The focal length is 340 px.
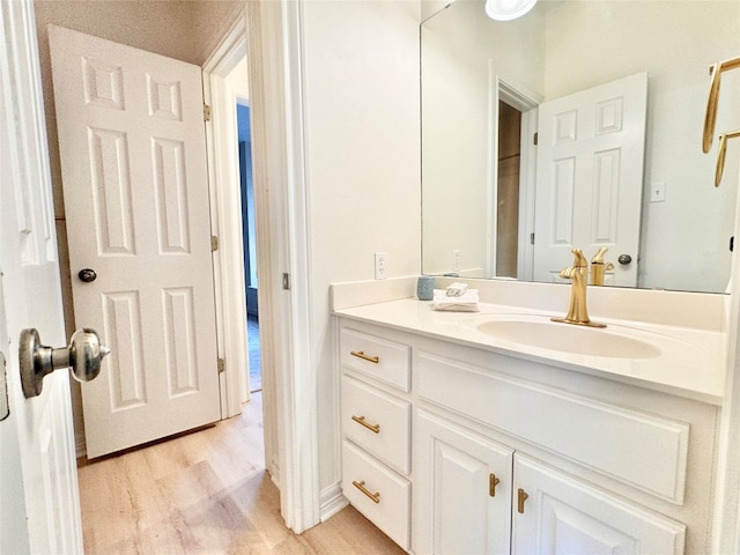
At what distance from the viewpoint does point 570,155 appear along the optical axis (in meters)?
1.26

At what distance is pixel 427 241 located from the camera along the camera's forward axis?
1.64 metres

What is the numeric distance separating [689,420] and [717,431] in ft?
0.11

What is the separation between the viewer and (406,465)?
41.3 inches

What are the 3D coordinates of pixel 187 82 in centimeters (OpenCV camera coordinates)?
(-97, -104, 182)

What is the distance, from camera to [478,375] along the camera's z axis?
2.78 ft

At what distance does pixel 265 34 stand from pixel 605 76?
1175mm

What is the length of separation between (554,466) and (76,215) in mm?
2045

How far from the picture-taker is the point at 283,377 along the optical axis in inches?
49.1

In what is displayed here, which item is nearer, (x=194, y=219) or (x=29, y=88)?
(x=29, y=88)

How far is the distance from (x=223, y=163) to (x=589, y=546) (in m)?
2.18

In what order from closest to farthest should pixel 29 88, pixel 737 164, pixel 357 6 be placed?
pixel 29 88, pixel 737 164, pixel 357 6

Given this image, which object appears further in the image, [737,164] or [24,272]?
[737,164]

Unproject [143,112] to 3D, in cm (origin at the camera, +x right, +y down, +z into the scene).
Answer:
(-112, -82, 170)

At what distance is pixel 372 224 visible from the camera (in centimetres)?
140

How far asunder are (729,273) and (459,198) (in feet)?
3.15

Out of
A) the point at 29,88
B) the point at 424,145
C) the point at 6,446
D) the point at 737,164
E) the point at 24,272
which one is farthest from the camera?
the point at 424,145

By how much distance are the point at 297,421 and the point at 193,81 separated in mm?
1820

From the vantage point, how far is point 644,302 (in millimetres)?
1050

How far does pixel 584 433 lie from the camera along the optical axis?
675 millimetres

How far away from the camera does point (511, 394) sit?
79 centimetres

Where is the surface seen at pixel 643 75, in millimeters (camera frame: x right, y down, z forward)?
(875, -645, 1095)

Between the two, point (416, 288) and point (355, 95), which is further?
point (416, 288)
